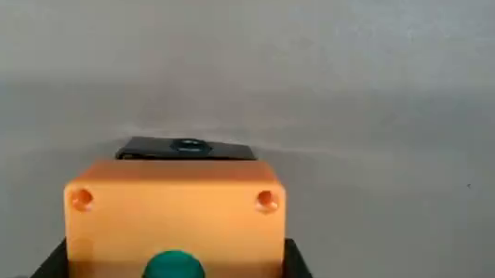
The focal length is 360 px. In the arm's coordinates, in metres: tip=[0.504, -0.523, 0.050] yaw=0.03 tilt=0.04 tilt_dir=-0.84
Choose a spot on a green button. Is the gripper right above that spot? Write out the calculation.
Green button: pixel (173, 276)
Where the gripper would land: (181, 246)
Error right in the picture ~ -0.001 m
Error up in the picture ~ 0.004 m
Picture right, in the arm's axes = (cos(yaw), sin(yaw)) = (cos(0.03), sin(0.03)) = (1.000, 0.030)
Picture up, in the arm's axes = (-sin(yaw), cos(yaw)) = (-0.030, 1.000)
Move = error right * picture right + error up * picture up = -0.001 * (1.000, 0.030) + 0.004 * (-0.030, 1.000) = (-0.001, 0.004) m
Target = tip + move = (0.504, -0.523) + (-0.001, 0.004) = (0.503, -0.519) m
Distance to move = sqrt((-0.001)**2 + 0.004**2) = 0.004 m
Lined up (within 0.02 m)? 0.004 < 0.02, so yes
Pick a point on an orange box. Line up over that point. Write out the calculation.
Orange box: pixel (126, 227)
Where the gripper would land: (181, 246)
Error right in the picture ~ -0.017 m
Error up in the picture ~ 0.023 m
Picture right, in the arm's axes = (cos(yaw), sin(yaw)) = (cos(0.03), sin(0.03)) = (1.000, 0.030)
Picture up, in the arm's axes = (-sin(yaw), cos(yaw)) = (-0.030, 1.000)
Move = error right * picture right + error up * picture up = -0.017 * (1.000, 0.030) + 0.023 * (-0.030, 1.000) = (-0.018, 0.022) m
Target = tip + move = (0.504, -0.523) + (-0.018, 0.022) = (0.486, -0.501) m
Distance to move = sqrt((-0.018)**2 + 0.022**2) = 0.028 m
Lined up to begin with (within 0.02 m)? 0.028 >= 0.02, so no
